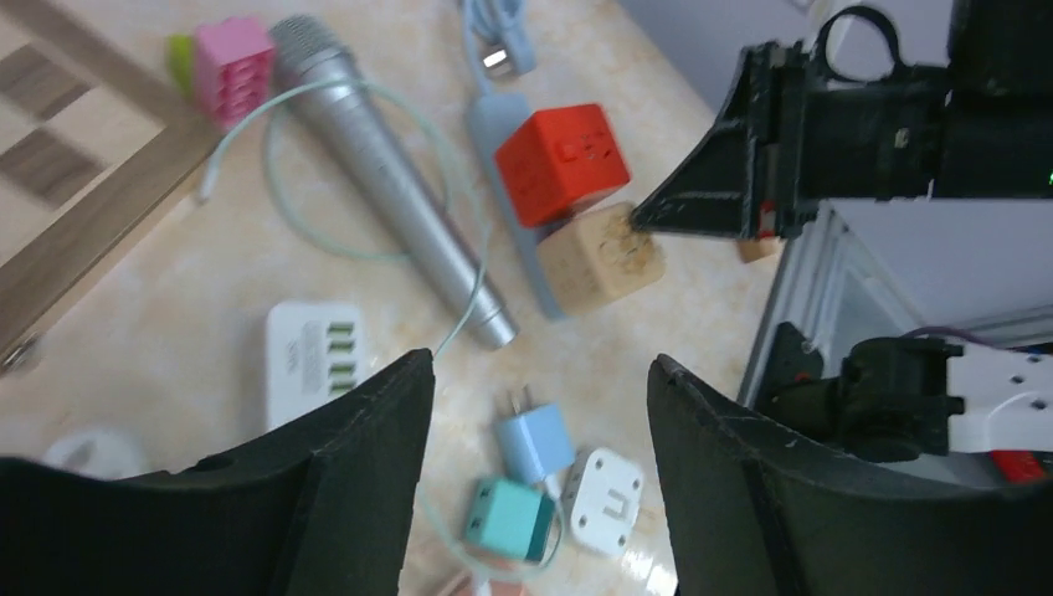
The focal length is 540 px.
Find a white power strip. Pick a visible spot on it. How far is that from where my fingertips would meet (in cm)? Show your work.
Where the fingertips would meet: pixel (535, 368), depth ≈ 14.9 cm
White power strip: pixel (316, 350), depth ≈ 28.0 cm
Ahead = object depth - fingertip depth = 28.0 - 14.9 = 13.1 cm
Right of the fingertips ≈ -11.5 cm
Down from the fingertips ≈ 0.8 cm
Total distance = √(ahead² + right² + down²) = √(13.1² + (-11.5)² + 0.8²) = 17.4 cm
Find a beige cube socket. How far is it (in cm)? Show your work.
Position in the image: (601, 260)
Opposite edges: (549, 282), (646, 233)
Size in pixels = √((646 - 549)² + (282 - 233)²) = 109 px
True size ≈ 7.1 cm
Depth = focal length × true size / size in pixels = 540 × 7.1 / 109 = 35.2 cm
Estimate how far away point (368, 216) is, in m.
0.35
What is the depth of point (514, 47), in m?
0.42
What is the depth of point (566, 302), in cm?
34.7
